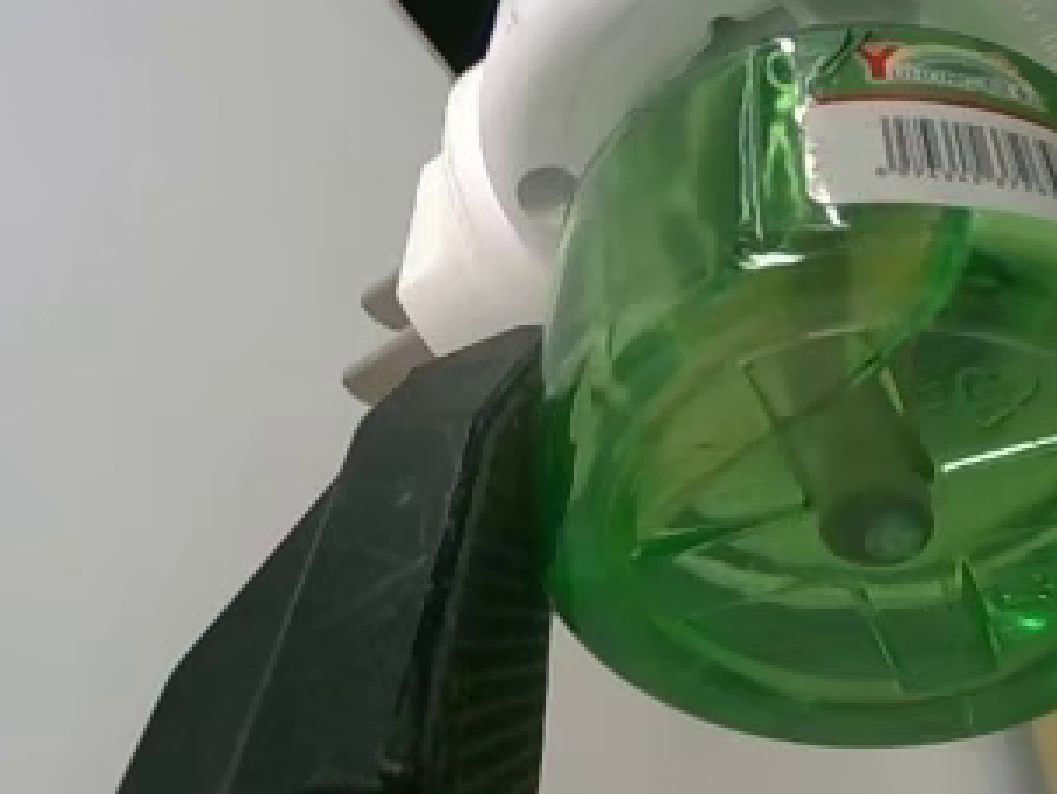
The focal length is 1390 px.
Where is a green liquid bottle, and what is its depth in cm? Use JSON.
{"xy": [897, 449], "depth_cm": 8.0}
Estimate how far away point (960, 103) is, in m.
0.088
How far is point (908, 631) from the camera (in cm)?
8.8
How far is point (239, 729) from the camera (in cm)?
6.2
